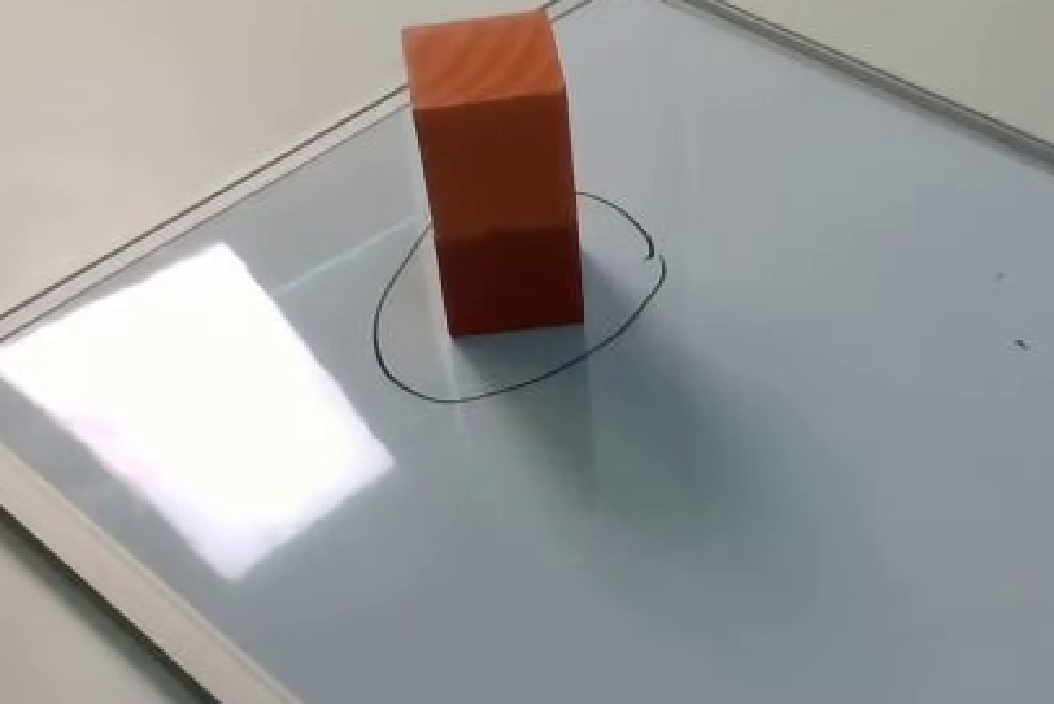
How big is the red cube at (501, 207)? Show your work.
True size ≈ 10.6 cm
Edge pixels: (477, 18), (518, 330)
Apparent size = √((518 - 477)² + (330 - 18)²) = 315 px
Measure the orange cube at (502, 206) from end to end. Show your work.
True size ≈ 10.6 cm
Edge pixels: (478, 18), (518, 330)
Apparent size = √((518 - 478)² + (330 - 18)²) = 315 px
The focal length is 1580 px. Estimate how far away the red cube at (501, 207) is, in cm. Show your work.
Distance = focal length · true size / apparent size = 1580 · 10.6 / 315 = 53.2 cm
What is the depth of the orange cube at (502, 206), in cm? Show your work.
Distance = focal length · true size / apparent size = 1580 · 10.6 / 315 = 53.2 cm
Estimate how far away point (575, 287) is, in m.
0.558
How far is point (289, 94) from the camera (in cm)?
70.0
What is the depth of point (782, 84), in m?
0.677
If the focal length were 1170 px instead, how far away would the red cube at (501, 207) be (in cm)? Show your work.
Distance = focal length · true size / apparent size = 1170 · 10.6 / 315 = 39.4 cm
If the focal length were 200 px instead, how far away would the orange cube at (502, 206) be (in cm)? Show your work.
Distance = focal length · true size / apparent size = 200 · 10.6 / 315 = 6.7 cm
